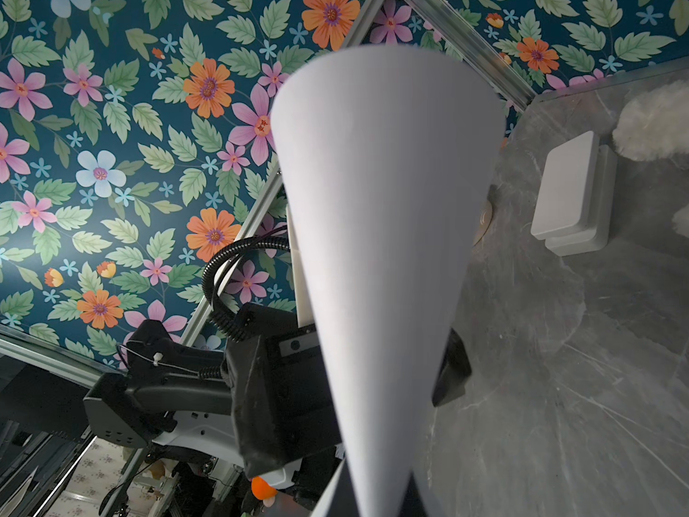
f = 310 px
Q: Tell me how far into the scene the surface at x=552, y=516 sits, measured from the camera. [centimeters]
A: About 28.6 centimeters
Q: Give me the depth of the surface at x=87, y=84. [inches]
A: About 24.1 inches
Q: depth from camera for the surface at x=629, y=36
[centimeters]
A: About 41.2 centimeters
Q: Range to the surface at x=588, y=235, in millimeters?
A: About 356 millimeters
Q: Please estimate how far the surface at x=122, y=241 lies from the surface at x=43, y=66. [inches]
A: About 12.5 inches
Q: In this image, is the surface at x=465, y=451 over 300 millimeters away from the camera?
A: Yes
